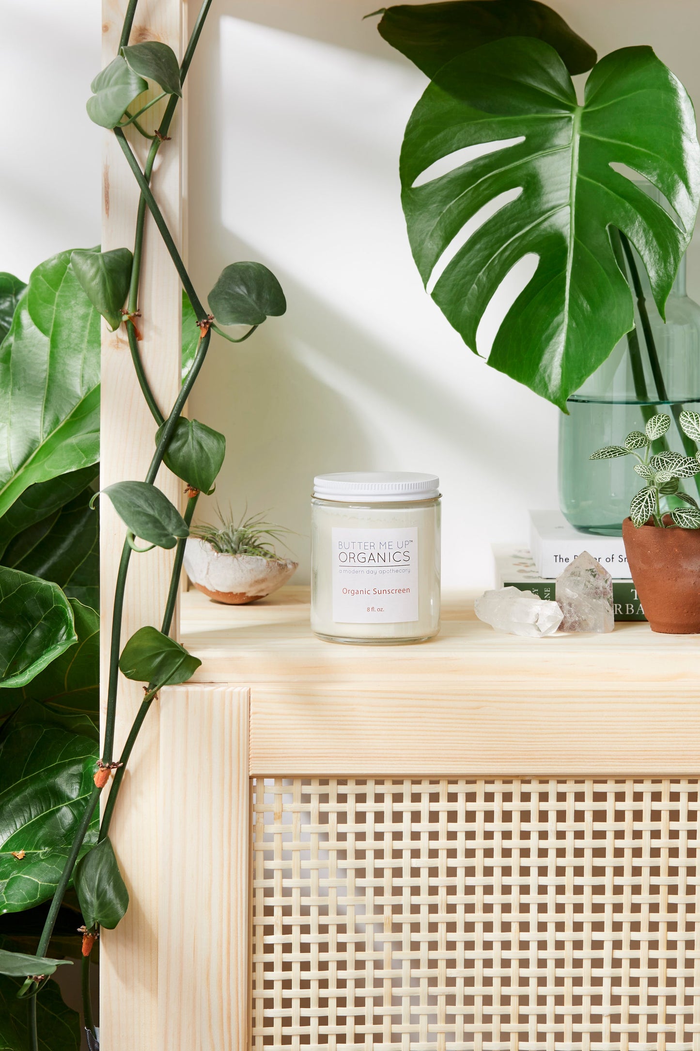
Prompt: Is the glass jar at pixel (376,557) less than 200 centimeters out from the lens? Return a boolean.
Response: true

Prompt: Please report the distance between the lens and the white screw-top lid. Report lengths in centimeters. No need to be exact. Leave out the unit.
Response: 75

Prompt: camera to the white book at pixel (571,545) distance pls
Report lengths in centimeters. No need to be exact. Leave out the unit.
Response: 84

